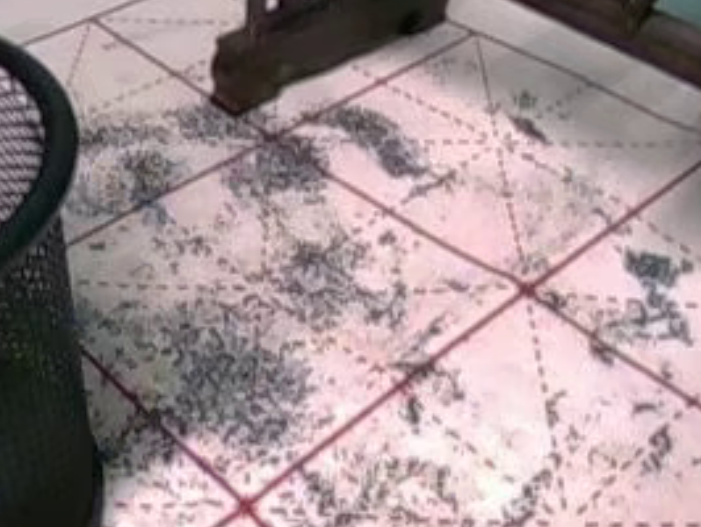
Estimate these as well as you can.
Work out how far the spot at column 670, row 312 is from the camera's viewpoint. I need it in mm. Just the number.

282

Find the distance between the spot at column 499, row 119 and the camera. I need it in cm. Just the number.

34.3

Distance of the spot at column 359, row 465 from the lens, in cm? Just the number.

23.7

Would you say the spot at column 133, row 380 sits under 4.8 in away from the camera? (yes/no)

no

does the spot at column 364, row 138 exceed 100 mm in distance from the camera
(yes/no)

yes

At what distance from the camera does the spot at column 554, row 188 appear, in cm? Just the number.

31.9

